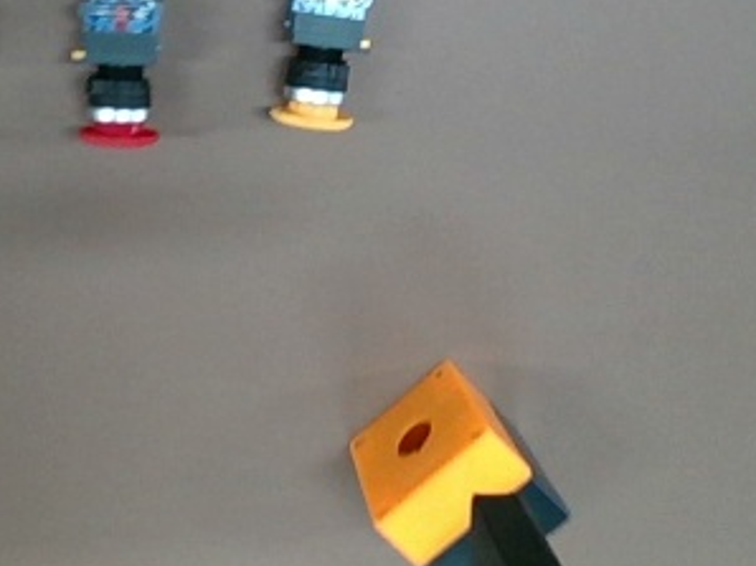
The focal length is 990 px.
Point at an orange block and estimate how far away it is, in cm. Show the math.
Position in the image: (435, 450)
Opposite edges: (371, 515), (495, 414)
Size in pixels = √((495 - 371)² + (515 - 414)²) = 160 px
Physical size ≈ 7.6 cm
Distance from the camera = focal length · physical size / size in pixels = 990 · 7.6 / 160 = 47.0 cm
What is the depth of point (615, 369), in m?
0.53
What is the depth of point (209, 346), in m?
0.51
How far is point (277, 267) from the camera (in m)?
0.50
